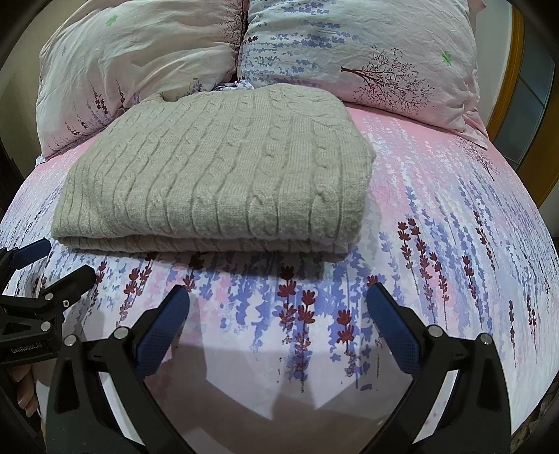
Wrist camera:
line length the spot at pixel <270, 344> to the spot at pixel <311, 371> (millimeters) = 25
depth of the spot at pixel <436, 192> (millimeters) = 164
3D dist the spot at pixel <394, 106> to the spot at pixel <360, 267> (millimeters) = 265
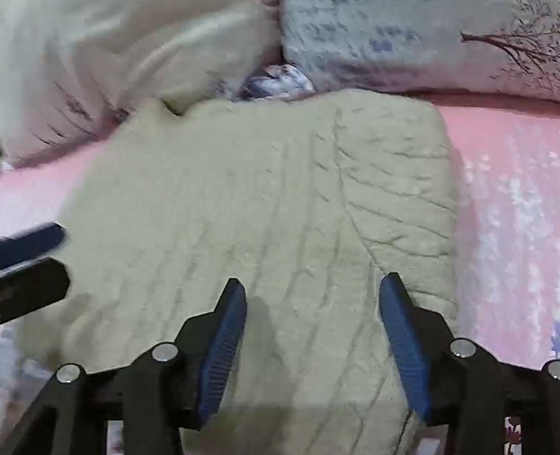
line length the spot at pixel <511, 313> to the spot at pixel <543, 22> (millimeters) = 181
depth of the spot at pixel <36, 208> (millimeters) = 340
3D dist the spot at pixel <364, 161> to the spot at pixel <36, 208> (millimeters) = 386
